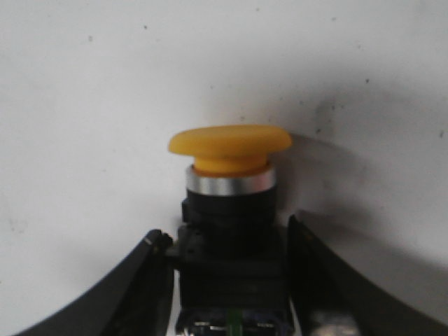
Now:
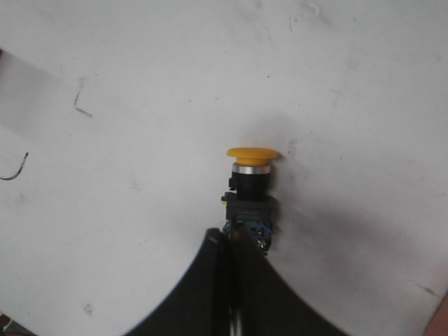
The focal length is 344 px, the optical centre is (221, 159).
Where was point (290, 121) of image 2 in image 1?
[316, 58]
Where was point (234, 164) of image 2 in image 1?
[191, 170]
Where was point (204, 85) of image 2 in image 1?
[116, 0]
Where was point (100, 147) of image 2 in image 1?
out of view
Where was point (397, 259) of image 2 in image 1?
out of view
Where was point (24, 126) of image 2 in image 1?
out of view
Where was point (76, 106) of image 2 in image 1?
out of view
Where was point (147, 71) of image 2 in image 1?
out of view
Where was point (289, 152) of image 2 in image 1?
[318, 130]
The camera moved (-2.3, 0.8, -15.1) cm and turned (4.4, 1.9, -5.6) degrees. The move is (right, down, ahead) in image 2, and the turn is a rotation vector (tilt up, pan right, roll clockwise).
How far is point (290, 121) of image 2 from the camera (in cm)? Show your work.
Same point in image 1: (316, 58)
Lens distortion: small
With the camera's turn undone = (316, 58) rotated by (-4.4, -1.9, 5.6) degrees = (310, 96)
Disparity in y = 96 - 121 = -25 px
Pixels from centre = 96 - 159 = -63 px
Depth = (focal length × move down - pixels from centre × move ahead) / disparity = (344 × 0.8 - (-63) × (-15.1)) / (-25) = (275.2 - 951.3) / (-25) = -676.1 / (-25) = 27.0 cm
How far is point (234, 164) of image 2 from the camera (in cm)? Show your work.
Same point in image 1: (191, 170)
Lens distortion: small
With the camera's turn undone = (191, 170) rotated by (-4.4, -1.9, 5.6) degrees = (177, 193)
Disparity in x = 177 - 234 = -57 px
Pixels from centre = 177 - 221 = -44 px
Depth = (focal length × move right - pixels from centre × move ahead) / disparity = (344 × (-2.3) - (-44) × (-15.1)) / (-57) = (-791.2 - 664.4) / (-57) = -1455.6 / (-57) = 25.5 cm
